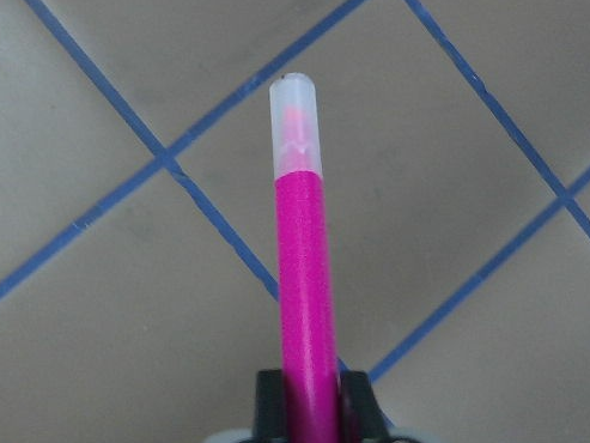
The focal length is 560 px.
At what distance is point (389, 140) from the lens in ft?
1.50

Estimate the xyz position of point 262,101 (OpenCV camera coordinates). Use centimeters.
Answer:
(-2.6, -9.6, 44.1)

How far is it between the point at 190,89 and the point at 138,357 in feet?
0.70

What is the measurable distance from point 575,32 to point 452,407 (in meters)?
0.34

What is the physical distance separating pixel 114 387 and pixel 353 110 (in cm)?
28.8

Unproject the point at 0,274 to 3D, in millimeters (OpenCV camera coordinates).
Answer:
(-221, 40, 410)

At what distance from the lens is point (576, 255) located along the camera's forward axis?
1.596 feet

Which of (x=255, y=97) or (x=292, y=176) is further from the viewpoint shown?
(x=255, y=97)

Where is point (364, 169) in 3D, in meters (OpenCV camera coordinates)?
(0.056, -0.043, 0.455)

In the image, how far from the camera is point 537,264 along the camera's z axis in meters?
0.48

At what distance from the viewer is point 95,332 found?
0.42 meters

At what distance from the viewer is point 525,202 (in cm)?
47.8

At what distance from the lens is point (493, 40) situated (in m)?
0.47

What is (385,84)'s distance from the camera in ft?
1.50

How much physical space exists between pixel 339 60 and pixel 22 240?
0.28 m

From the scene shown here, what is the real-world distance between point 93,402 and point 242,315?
0.13 m

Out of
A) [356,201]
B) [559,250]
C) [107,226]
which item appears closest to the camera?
[107,226]

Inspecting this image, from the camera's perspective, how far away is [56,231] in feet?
1.37

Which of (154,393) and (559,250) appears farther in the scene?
(559,250)

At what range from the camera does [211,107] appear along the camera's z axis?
43.5cm

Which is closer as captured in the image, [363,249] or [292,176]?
[292,176]

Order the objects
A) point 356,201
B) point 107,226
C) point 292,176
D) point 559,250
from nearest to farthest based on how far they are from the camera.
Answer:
point 292,176
point 107,226
point 356,201
point 559,250

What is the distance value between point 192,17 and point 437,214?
25.4 centimetres
